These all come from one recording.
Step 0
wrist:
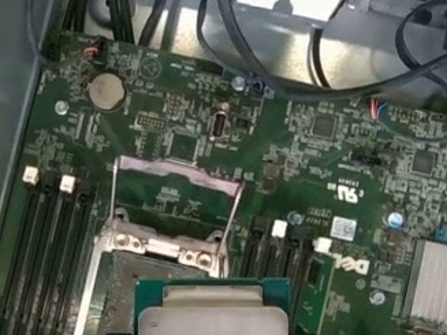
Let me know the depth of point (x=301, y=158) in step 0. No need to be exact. around 307 millimetres
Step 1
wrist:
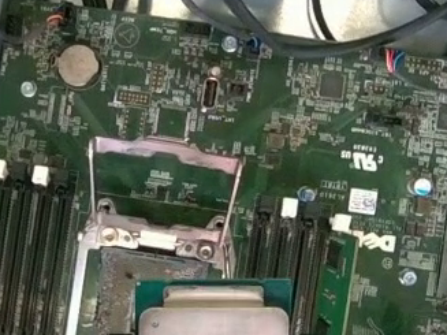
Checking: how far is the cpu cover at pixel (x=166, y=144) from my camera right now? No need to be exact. around 262 millimetres
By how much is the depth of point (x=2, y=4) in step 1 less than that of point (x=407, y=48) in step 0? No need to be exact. 74 millimetres
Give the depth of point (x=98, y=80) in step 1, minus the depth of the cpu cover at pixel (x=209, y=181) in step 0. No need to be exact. -44 millimetres
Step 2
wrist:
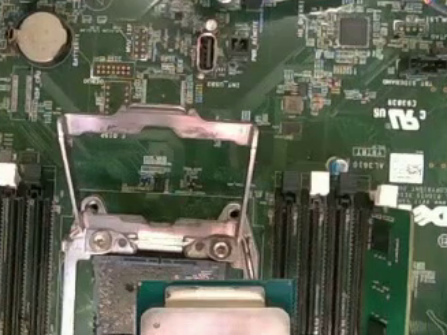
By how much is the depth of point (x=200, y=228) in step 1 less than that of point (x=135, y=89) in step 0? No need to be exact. 42 millimetres
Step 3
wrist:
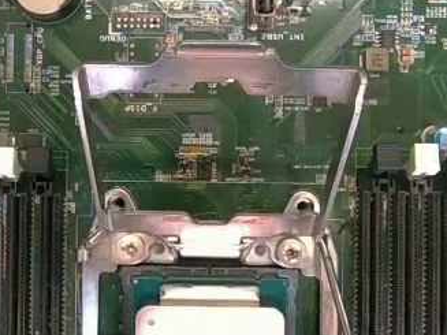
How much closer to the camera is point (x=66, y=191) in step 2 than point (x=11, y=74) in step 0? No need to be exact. 53 millimetres
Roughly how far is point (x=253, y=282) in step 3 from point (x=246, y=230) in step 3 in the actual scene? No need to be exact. around 15 millimetres
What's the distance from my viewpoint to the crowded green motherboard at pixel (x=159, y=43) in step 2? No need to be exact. around 213 millimetres
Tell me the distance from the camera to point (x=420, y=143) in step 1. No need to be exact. around 268 millimetres
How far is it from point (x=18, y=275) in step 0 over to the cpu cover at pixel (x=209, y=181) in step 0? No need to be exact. around 118 millimetres
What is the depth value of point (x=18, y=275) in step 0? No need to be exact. around 296 millimetres
